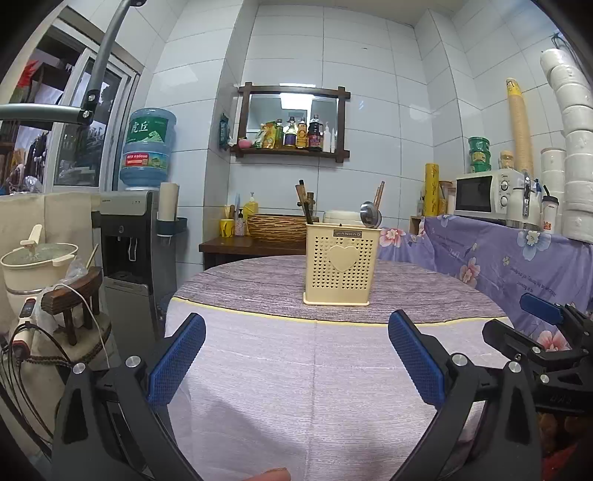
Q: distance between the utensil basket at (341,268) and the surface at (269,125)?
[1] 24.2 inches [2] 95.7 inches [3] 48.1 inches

3

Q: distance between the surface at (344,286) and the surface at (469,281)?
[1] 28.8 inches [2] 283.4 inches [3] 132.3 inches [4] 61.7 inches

1

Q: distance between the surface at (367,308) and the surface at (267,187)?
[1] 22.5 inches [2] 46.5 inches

2

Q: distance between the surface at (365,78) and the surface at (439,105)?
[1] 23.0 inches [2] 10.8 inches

1

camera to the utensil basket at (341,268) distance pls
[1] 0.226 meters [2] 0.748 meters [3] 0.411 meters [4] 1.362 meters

3

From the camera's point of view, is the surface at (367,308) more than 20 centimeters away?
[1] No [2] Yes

2

